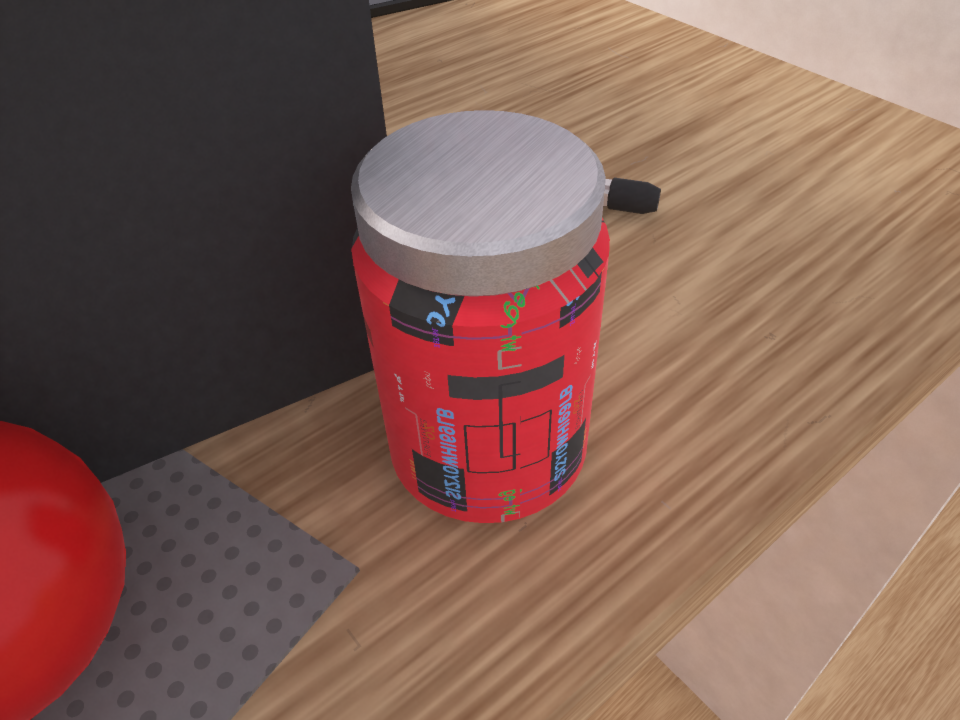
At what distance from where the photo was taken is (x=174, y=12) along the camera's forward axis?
17.4 centimetres

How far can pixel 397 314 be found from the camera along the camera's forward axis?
0.580 ft

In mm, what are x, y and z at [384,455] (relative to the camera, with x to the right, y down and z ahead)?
(-32, 32, 257)

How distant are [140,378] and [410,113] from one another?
24.2cm

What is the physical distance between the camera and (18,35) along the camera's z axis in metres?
0.162

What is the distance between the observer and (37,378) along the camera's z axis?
21.5cm

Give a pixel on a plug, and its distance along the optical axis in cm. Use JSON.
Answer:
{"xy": [631, 196], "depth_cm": 33.8}

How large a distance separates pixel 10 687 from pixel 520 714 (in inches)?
4.68

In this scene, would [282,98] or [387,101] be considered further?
[387,101]

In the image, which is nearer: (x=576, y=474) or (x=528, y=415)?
(x=528, y=415)

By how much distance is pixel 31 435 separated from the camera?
0.189 m

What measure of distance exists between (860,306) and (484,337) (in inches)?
7.72

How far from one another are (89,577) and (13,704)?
0.097ft

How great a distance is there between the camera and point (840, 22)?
48.0 cm

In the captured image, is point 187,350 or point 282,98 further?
point 187,350

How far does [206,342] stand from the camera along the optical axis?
0.236 metres

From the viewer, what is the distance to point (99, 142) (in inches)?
7.21

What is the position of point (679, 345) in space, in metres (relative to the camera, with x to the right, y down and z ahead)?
(0.076, -0.005, 0.288)
